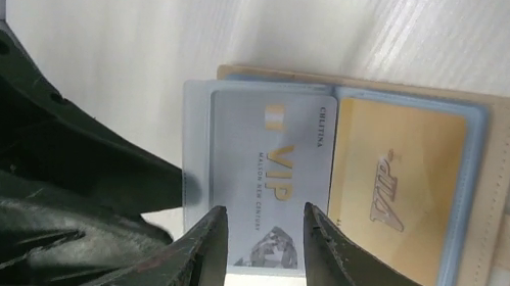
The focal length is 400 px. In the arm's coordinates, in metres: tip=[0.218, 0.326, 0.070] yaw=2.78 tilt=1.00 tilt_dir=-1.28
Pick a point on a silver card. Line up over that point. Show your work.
Silver card: at (268, 177)
Where the gripper would land: (343, 192)
Error right in the image ≈ -0.027 m
Error up in the image ≈ 0.007 m
Image right, in the arm's axes = (cos(yaw), sin(yaw)) = (cos(2.78), sin(2.78)) = (-0.935, 0.354)
Image up, in the arm's axes = (-sin(yaw), cos(yaw)) = (-0.354, -0.935)
Move = error right × image right + error up × image up = -0.027 × (-0.935, 0.354) + 0.007 × (-0.354, -0.935) = (0.023, -0.016) m
Goal = tip + move = (0.218, 0.326) + (0.023, -0.016) = (0.241, 0.310) m
Distance to move = √(0.023² + (-0.016)²) = 0.028 m
Already lined up (within 0.02 m)? 0.028 ≥ 0.02, so no
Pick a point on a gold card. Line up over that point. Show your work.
Gold card: at (399, 182)
Where the gripper would land: (343, 192)
Error right in the image ≈ 0.027 m
Error up in the image ≈ 0.009 m
Image right, in the arm's axes = (cos(yaw), sin(yaw)) = (cos(2.78), sin(2.78)) = (-0.935, 0.354)
Image up, in the arm's axes = (-sin(yaw), cos(yaw)) = (-0.354, -0.935)
Move = error right × image right + error up × image up = 0.027 × (-0.935, 0.354) + 0.009 × (-0.354, -0.935) = (-0.028, 0.001) m
Goal = tip + move = (0.218, 0.326) + (-0.028, 0.001) = (0.190, 0.327) m
Distance to move = √((-0.028)² + 0.001²) = 0.028 m
Already lined up (within 0.02 m)? 0.028 ≥ 0.02, so no
